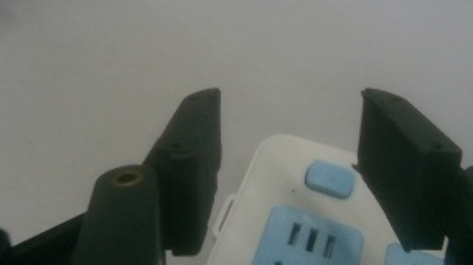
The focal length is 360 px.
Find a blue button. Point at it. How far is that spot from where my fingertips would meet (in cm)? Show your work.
Where the fingertips would meet: at (288, 112), depth ≈ 11.2 cm
Blue button: at (328, 178), depth ≈ 13.6 cm
Ahead = object depth − fingertip depth = 13.6 − 11.2 = 2.4 cm
Right of the fingertips ≈ 1.7 cm
Down from the fingertips ≈ 2.7 cm
Total distance = √(ahead² + right² + down²) = √(2.4² + 1.7² + 2.7²) = 4.0 cm
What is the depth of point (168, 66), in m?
0.218
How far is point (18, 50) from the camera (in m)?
0.230
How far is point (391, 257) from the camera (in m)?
0.120
